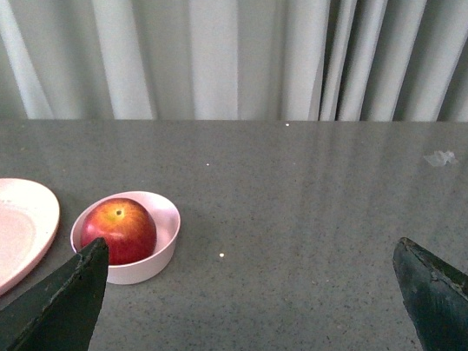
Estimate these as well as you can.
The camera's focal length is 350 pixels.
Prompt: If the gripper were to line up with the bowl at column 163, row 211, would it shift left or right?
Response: Left

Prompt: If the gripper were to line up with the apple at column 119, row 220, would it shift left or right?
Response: Left

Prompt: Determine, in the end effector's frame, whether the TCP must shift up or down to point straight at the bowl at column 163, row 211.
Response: Down

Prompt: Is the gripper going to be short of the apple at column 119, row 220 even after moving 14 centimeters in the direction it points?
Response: Yes

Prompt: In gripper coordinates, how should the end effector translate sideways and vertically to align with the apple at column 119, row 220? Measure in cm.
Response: Left 11.5 centimeters; down 15.3 centimeters

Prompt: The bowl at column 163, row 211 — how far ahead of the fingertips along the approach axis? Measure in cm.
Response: Around 26.2 centimeters

